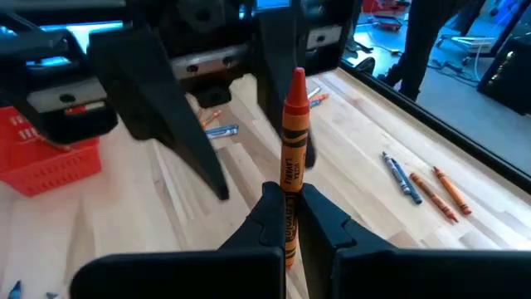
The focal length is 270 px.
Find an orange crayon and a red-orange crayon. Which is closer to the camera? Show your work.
Orange crayon: at (295, 115), depth ≈ 8.2 cm
Red-orange crayon: at (449, 186), depth ≈ 41.3 cm
Comparison: 8.2 < 41.3
Closer: orange crayon
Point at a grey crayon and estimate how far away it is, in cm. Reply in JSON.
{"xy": [406, 191], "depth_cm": 39.9}
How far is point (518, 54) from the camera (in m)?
2.276
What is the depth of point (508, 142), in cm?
203.0
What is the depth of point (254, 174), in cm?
40.9
